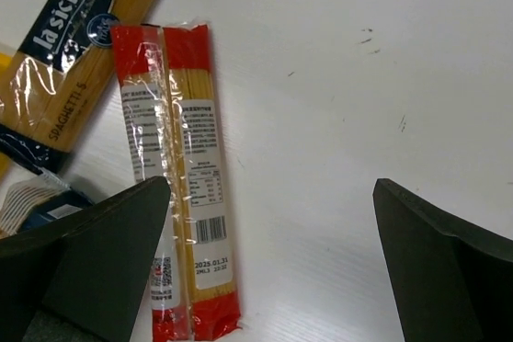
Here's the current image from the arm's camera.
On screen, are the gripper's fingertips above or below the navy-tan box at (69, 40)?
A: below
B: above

A

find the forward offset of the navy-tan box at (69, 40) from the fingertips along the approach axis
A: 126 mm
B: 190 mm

B

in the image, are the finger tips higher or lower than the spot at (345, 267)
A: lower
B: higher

B

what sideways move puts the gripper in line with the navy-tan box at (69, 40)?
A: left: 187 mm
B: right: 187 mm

A

